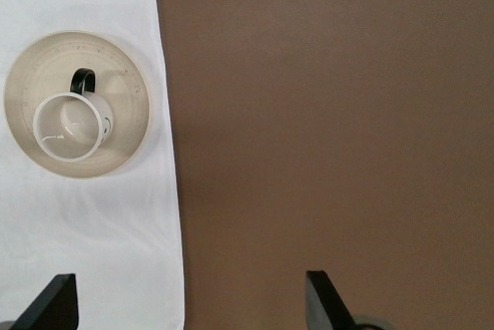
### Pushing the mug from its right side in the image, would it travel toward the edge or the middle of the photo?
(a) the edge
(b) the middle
a

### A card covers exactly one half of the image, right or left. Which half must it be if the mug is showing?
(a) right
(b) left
a

